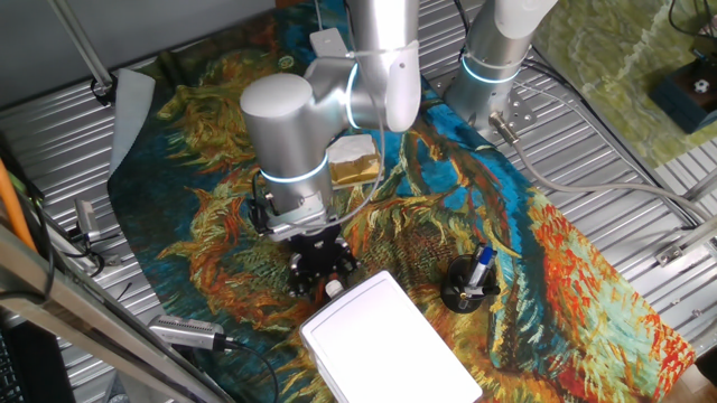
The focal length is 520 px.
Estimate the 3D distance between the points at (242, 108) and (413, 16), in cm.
25.9
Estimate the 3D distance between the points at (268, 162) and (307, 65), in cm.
15.4
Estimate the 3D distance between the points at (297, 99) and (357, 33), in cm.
13.1
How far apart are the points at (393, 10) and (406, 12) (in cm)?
1.9
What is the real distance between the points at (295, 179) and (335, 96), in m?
0.128
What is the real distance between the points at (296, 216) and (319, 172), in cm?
7.4
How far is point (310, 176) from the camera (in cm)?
73.0
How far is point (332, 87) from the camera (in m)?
0.705
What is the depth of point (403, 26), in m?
0.682
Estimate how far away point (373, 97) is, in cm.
70.9
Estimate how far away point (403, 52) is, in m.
0.692
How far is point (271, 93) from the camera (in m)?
0.631
